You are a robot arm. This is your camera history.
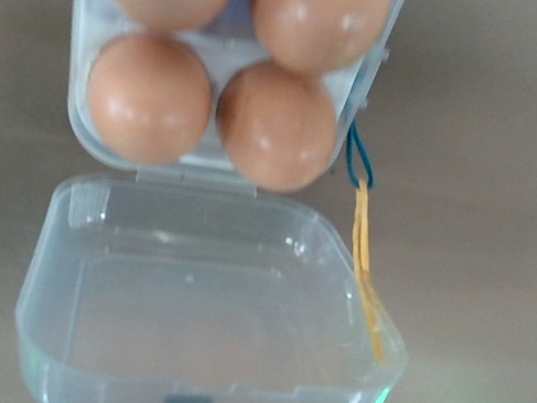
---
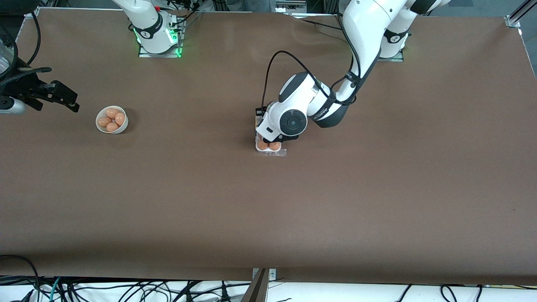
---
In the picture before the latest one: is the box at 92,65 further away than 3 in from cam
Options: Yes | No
Yes
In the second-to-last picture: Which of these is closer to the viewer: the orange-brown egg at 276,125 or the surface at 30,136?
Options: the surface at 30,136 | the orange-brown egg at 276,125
the orange-brown egg at 276,125
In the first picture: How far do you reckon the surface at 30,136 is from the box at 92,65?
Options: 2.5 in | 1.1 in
2.5 in
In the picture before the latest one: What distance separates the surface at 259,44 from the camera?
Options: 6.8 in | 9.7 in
6.8 in
